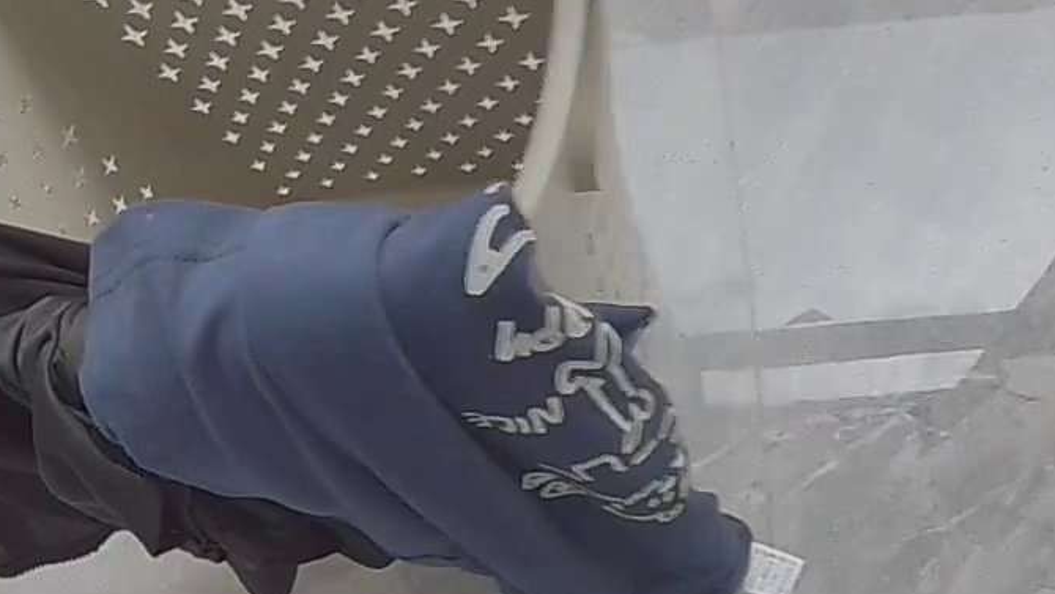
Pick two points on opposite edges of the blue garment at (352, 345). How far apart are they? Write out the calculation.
Actual size: about 21.9 cm
Edge pixels: (96, 241), (691, 483)
Size in pixels = sqrt((691 - 96)^2 + (483 - 241)^2) = 642 px
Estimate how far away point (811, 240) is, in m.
0.560
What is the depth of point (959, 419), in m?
0.483
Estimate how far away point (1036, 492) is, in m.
0.452
